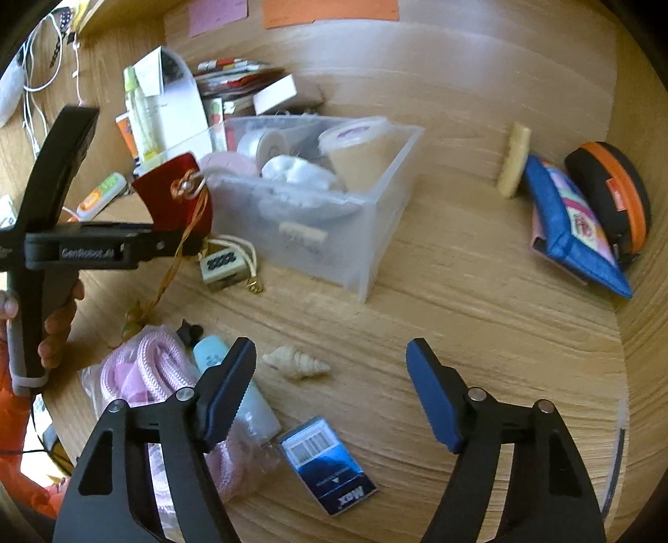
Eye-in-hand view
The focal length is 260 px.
(1) For this image, determine the depth of pixel (316, 417). (in cm) Just the number.
Solution: 11.8
(2) For this image, determine the depth of the pale blue bottle seen at (257, 413). (in cm) Just the number.
Solution: 11.1
(3) For this image, determine the depth of the tassel seen at (136, 320). (in cm) Just the number.
Solution: 15.0
(4) For this image, determine the depth of the table seen at (459, 312). (in cm) Just the number.
Solution: 16.2
